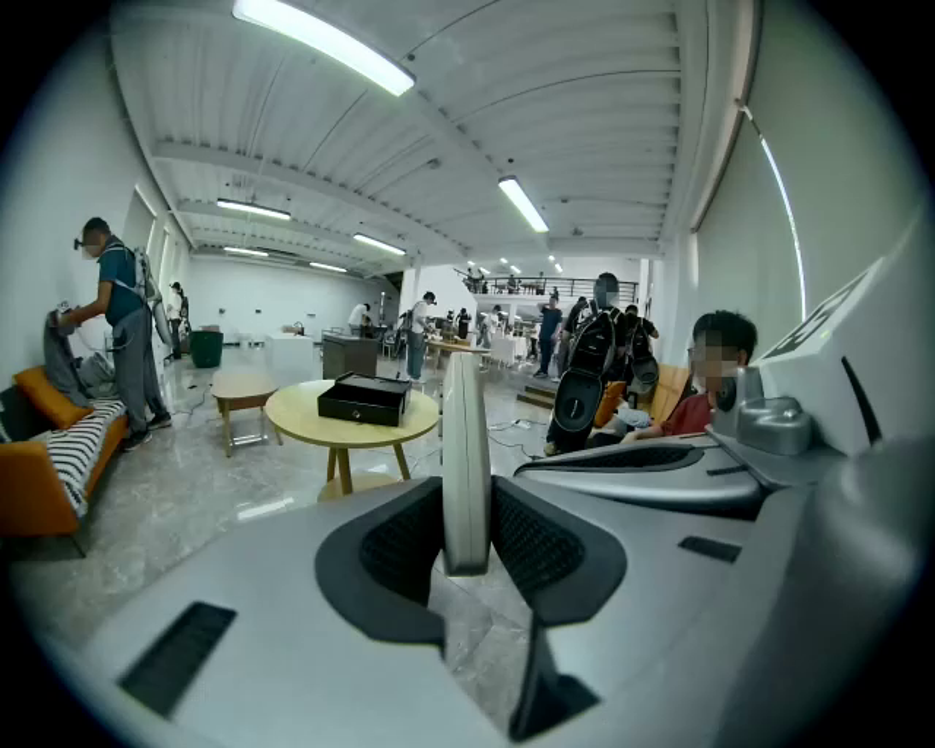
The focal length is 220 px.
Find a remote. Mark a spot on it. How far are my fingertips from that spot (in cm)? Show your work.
Where the fingertips would meet: pixel (480, 474), depth ≈ 11.0 cm
Remote: pixel (463, 465), depth ≈ 9.9 cm
Ahead = object depth - fingertip depth = 9.9 - 11.0 = -1.1 cm
Right of the fingertips ≈ -0.9 cm
Down from the fingertips ≈ -1.0 cm
Straight-line distance = √(ahead² + right² + down²) = √((-1.1)² + (-0.9)² + (-1.0)²) = 1.7 cm
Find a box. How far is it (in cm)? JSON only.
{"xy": [365, 398], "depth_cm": 77.4}
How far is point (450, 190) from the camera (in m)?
2.728
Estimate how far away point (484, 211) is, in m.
3.248
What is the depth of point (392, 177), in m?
2.392
